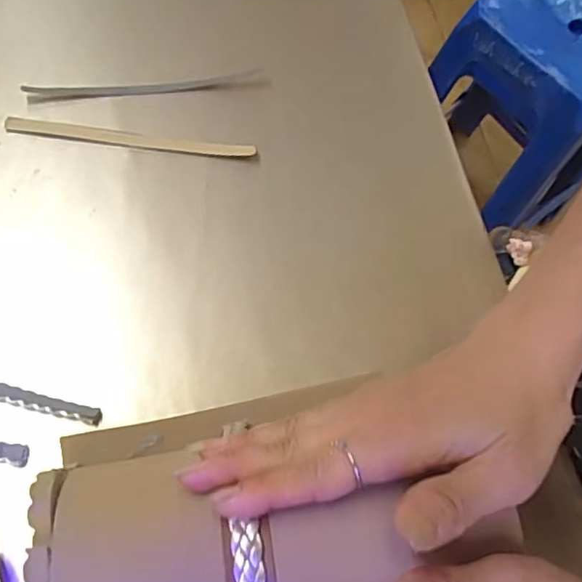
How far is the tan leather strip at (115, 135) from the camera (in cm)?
42.5
